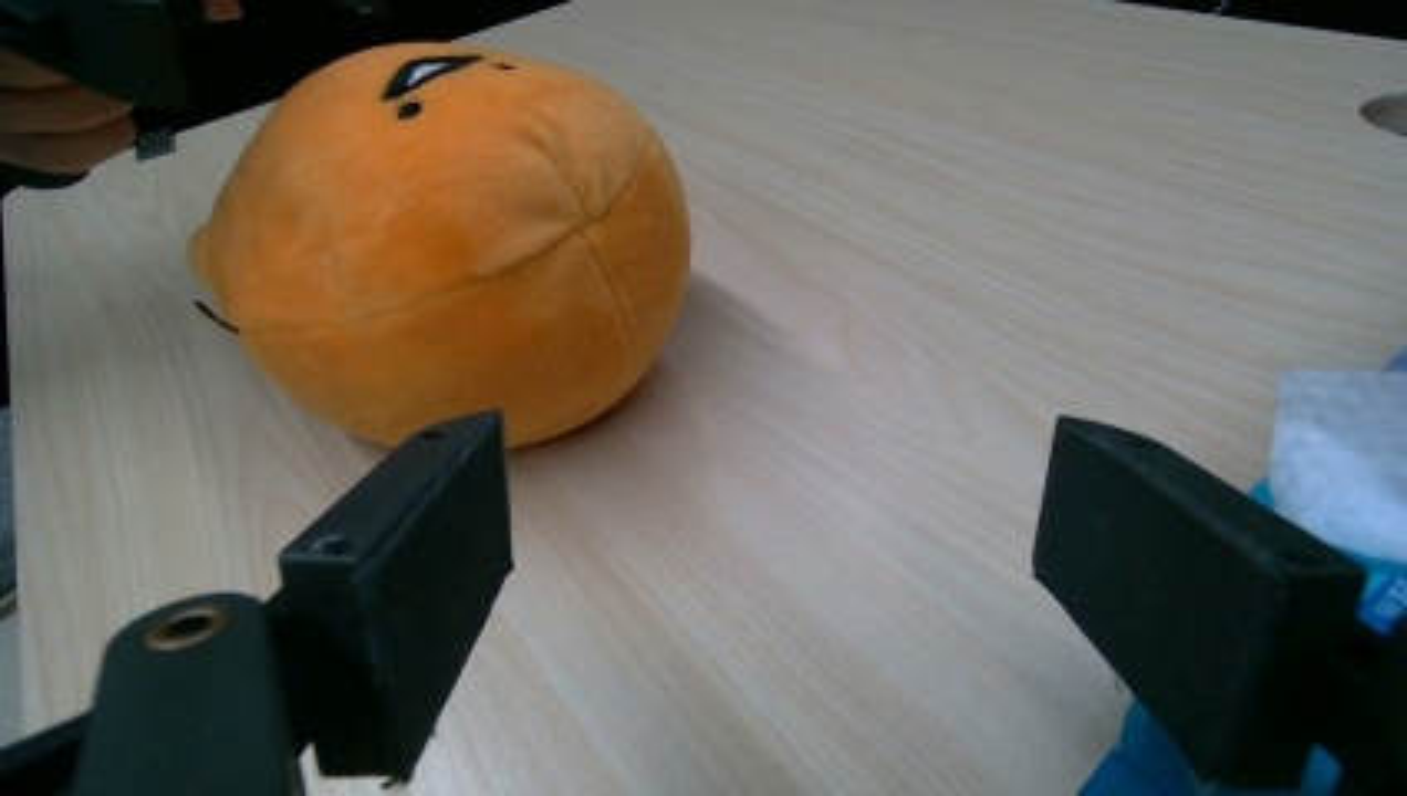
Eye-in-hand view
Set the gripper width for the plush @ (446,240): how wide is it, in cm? roughly 11.3 cm
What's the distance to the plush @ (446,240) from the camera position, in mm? roughly 159 mm
